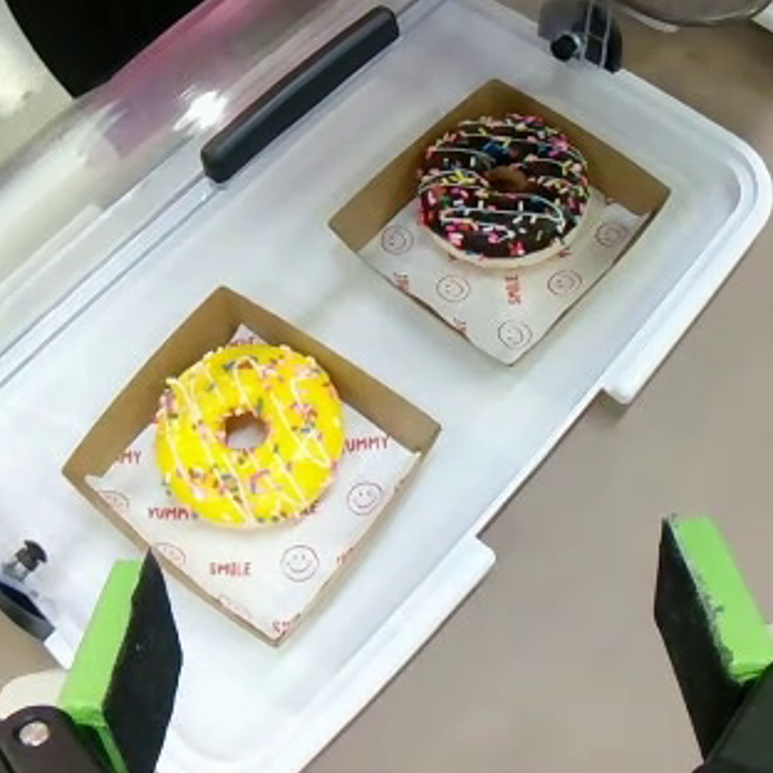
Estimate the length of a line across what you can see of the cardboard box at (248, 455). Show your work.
Actual size ~ 14.0 cm
Edges: (138, 373), (360, 539)
Apparent size = sqrt((360 - 138)**2 + (539 - 373)**2) = 277 px
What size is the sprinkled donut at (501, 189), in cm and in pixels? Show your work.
Actual size ~ 9.2 cm
Edges: (417, 189), (588, 189)
Apparent size = 588 - 417 = 171 px
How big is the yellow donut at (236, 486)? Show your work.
Actual size ~ 9.1 cm
Edges: (157, 436), (343, 436)
Apparent size = 343 - 157 = 186 px
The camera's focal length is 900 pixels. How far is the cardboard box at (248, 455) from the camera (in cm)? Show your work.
Distance from the camera = focal length * actual size / apparent size = 900 * 14.0 / 277 = 45.5 cm
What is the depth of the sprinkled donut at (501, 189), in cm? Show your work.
Distance from the camera = focal length * actual size / apparent size = 900 * 9.2 / 171 = 48.4 cm
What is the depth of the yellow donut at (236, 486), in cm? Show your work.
Distance from the camera = focal length * actual size / apparent size = 900 * 9.1 / 186 = 44.0 cm
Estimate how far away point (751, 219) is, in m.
0.47
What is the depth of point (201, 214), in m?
0.52
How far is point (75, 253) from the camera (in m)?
0.31
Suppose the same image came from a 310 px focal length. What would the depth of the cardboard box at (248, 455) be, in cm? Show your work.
Distance from the camera = focal length * actual size / apparent size = 310 * 14.0 / 277 = 15.7 cm
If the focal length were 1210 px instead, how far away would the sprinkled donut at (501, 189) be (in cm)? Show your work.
Distance from the camera = focal length * actual size / apparent size = 1210 * 9.2 / 171 = 65.1 cm
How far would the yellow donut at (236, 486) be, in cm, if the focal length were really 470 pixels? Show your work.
Distance from the camera = focal length * actual size / apparent size = 470 * 9.1 / 186 = 23.0 cm
